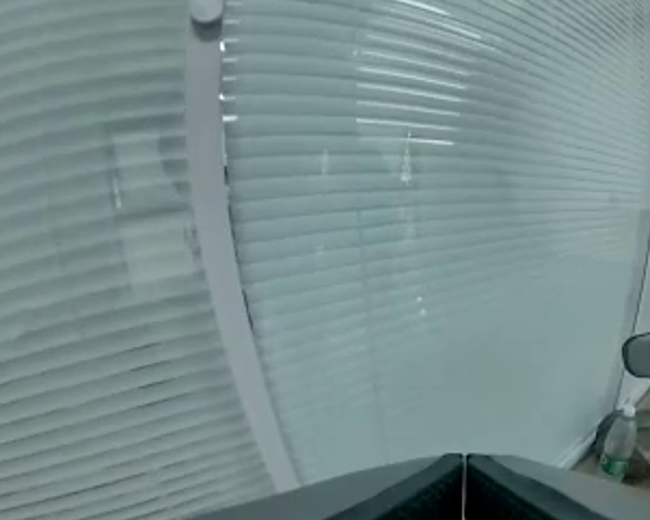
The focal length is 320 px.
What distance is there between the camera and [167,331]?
0.369m

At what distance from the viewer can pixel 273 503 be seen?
0.073 m

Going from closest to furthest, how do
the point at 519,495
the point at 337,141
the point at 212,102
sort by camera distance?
the point at 519,495 → the point at 212,102 → the point at 337,141

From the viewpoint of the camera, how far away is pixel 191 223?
1.156ft

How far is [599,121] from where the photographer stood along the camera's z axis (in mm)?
509

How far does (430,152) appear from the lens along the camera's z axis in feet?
1.377

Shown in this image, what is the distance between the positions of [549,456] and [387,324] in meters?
0.767

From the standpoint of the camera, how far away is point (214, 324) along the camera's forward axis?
0.378 metres

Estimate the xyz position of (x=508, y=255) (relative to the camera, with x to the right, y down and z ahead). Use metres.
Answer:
(0.308, -0.013, 0.498)

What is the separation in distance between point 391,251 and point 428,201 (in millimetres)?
87

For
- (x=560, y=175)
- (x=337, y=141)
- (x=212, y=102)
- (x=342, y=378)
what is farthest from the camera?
(x=560, y=175)

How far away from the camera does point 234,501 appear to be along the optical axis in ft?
1.405

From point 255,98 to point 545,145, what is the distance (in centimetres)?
46.9

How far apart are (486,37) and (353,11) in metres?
0.212

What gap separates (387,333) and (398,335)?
19 mm

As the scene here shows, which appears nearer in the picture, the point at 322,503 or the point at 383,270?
the point at 322,503

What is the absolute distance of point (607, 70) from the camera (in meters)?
0.491

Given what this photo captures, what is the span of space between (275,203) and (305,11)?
8.57 inches

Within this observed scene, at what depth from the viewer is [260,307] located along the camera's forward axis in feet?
1.295

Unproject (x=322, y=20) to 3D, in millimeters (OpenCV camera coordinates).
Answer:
(-22, -271, 351)

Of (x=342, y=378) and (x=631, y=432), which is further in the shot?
(x=631, y=432)

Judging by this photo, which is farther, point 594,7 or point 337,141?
point 594,7

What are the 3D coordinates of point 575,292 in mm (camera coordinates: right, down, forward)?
(554, 65, 583)
